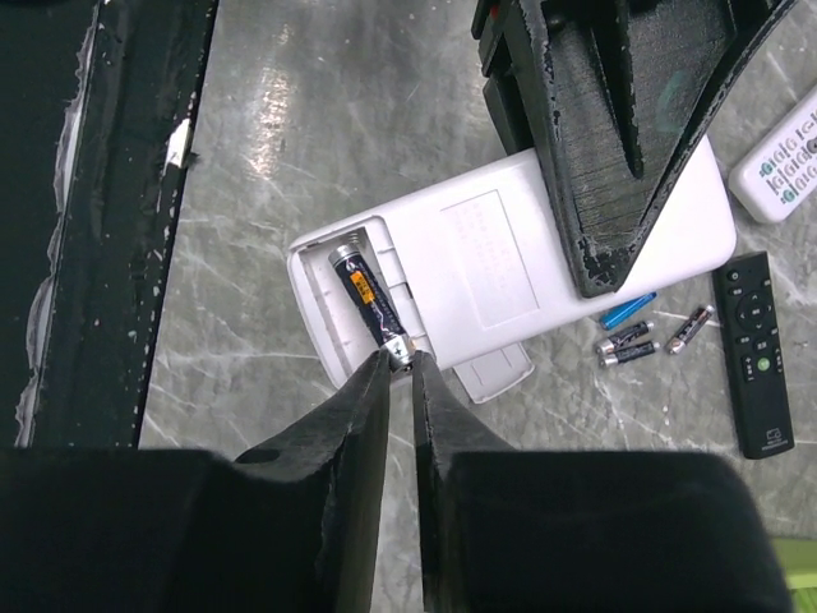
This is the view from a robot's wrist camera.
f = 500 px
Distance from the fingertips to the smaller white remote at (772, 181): 32.5 cm.
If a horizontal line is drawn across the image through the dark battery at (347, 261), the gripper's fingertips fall below it.
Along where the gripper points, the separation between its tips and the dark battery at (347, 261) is 2.6 cm.
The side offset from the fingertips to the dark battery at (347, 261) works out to 1.6 cm to the left.
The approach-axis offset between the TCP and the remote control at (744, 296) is 15.1 cm.
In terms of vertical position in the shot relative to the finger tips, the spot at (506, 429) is further down.
